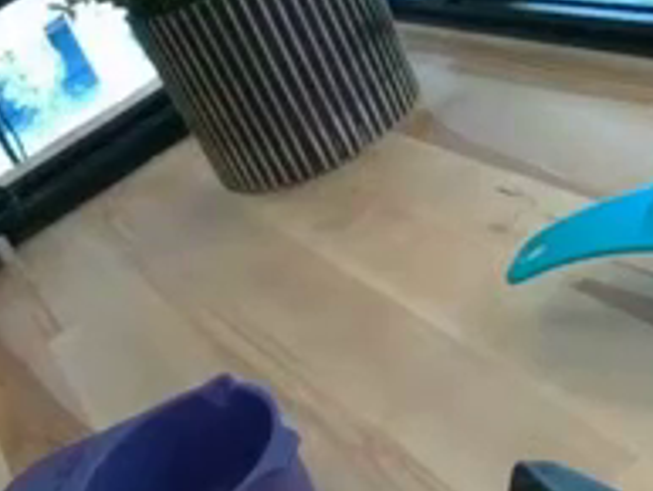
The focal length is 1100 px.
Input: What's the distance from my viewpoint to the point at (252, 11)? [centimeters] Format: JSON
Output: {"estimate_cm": 56.8}
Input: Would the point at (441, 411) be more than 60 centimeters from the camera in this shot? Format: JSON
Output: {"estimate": false}
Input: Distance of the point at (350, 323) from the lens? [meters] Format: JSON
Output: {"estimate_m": 0.472}
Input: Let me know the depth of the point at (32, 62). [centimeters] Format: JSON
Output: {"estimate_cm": 220.9}
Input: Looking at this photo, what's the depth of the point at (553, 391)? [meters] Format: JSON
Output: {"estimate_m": 0.383}
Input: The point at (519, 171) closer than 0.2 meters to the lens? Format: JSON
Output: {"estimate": false}
